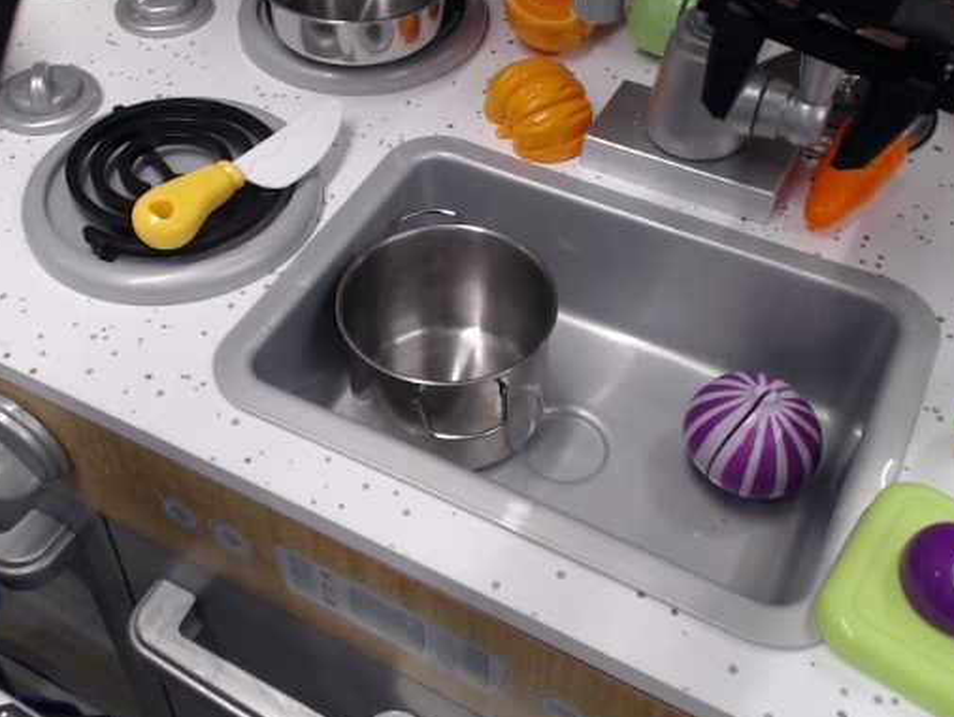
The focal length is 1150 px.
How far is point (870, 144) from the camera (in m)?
0.43
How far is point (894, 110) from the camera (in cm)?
41.7
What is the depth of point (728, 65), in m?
0.43
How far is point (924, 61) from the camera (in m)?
0.41
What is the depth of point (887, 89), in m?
0.42
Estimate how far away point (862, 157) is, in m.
0.44
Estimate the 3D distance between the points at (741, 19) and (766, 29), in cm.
1.1
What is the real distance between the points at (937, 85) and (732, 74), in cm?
7.2
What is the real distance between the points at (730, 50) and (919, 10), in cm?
6.6
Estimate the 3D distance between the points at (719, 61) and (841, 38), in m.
0.04
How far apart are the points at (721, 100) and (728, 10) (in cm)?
4.1
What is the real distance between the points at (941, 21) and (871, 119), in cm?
4.1
